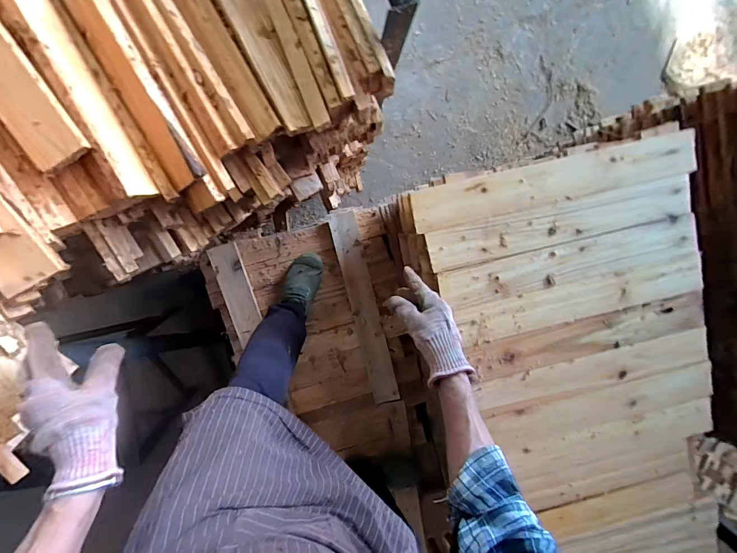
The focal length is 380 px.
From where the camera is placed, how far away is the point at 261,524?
44.8cm

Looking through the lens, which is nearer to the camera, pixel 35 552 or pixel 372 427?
pixel 35 552

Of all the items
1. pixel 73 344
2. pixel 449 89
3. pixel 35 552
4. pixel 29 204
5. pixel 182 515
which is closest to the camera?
pixel 35 552

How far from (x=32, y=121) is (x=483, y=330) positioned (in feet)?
2.463

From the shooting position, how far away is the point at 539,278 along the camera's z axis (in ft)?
2.247

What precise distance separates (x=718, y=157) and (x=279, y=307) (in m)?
1.263

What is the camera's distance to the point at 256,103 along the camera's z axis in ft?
2.091

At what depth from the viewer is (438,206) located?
0.652 meters

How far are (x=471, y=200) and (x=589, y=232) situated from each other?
0.234 meters

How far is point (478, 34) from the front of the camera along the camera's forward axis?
222.3 centimetres

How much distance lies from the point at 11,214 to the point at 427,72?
2.202 metres

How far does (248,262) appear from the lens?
3.396 ft

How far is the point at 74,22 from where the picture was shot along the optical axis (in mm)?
587

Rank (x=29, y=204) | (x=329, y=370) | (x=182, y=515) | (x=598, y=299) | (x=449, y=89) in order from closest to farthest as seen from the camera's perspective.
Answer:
(x=182, y=515)
(x=29, y=204)
(x=598, y=299)
(x=329, y=370)
(x=449, y=89)

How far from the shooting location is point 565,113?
2.364 meters

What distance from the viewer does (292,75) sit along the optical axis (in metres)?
0.643

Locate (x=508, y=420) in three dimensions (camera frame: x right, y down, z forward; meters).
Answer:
(0.265, 0.272, 0.724)

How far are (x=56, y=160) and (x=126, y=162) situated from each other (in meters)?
0.085

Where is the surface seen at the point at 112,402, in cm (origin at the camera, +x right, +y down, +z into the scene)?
(-26.4, 13.0, 39.4)

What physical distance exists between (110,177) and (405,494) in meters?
1.107

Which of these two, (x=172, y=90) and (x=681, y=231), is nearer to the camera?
(x=172, y=90)

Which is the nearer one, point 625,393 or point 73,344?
point 625,393

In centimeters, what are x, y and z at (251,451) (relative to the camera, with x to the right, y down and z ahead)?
(-15.3, 22.8, 49.7)
